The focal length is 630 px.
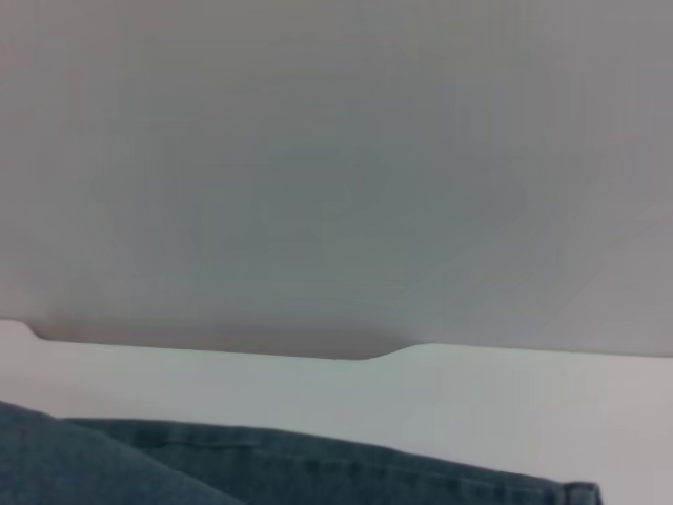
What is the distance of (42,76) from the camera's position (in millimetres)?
411

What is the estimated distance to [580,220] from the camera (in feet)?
1.296

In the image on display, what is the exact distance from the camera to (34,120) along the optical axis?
436mm

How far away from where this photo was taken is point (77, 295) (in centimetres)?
54.6

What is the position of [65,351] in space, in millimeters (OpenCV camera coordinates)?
(-239, 84, 553)

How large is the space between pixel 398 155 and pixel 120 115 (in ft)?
0.600

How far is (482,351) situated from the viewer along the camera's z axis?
47.6 centimetres

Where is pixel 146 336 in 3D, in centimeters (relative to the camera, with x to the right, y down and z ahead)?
(-17.3, 7.2, 56.2)

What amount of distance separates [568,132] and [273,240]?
21.0cm

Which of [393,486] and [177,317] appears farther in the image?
[177,317]

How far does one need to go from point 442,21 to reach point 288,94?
10.0cm

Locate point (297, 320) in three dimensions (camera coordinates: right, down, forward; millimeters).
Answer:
(-37, 53, 504)

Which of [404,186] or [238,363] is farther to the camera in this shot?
[238,363]

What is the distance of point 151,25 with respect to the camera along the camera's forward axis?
1.221 ft

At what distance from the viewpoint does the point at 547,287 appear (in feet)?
1.411

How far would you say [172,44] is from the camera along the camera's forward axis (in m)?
0.378

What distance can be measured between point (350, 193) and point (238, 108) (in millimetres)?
89

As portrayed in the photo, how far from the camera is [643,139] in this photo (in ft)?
1.171

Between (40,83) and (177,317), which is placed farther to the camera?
(177,317)

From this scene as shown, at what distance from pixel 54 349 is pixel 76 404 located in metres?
0.083

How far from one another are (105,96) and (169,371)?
0.720ft
